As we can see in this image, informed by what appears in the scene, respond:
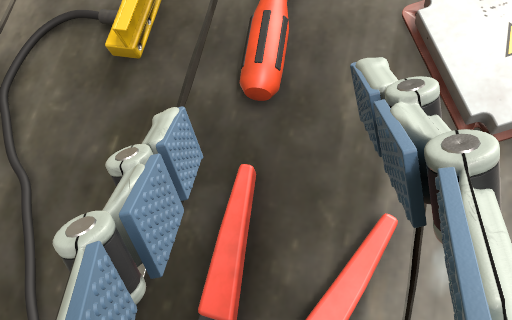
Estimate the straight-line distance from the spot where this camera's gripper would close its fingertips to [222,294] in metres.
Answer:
0.155

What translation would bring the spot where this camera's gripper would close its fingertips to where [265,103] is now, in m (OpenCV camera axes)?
(0.001, -0.033, 0.183)

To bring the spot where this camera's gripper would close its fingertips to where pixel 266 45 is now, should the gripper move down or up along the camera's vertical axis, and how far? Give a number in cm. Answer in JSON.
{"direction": "up", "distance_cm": 7.3}

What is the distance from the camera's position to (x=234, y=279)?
293mm

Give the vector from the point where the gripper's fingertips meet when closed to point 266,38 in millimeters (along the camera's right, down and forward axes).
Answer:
(2, -79, 169)

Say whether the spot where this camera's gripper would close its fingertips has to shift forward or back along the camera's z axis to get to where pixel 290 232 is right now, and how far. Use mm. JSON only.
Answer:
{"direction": "forward", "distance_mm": 144}

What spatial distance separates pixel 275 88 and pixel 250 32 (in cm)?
4.8

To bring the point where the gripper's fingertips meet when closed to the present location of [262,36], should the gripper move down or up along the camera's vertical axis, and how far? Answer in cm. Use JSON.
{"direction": "up", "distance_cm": 8.1}

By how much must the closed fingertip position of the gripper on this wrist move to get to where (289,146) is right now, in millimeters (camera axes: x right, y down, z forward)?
(18, 0, 167)

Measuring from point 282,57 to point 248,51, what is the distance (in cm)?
2.6

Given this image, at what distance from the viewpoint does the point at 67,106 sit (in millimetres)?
382

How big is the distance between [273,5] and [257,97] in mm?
72

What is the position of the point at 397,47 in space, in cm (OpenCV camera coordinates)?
(10.7, -8.5, 35.2)

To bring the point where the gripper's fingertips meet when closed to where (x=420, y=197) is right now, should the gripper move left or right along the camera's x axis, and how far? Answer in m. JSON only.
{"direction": "right", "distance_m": 0.036}

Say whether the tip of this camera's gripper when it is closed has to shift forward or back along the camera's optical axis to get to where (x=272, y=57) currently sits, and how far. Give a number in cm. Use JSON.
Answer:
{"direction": "forward", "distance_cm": 16.5}

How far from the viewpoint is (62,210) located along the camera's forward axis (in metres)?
0.348

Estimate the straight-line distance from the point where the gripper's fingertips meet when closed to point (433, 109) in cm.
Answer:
5.7

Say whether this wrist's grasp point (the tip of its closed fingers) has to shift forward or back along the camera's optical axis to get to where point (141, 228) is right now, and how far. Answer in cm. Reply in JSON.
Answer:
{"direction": "back", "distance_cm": 4.2}

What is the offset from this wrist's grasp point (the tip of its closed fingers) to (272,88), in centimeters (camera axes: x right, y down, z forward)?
(0.6, -4.2, 16.5)

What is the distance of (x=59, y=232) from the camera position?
0.122m
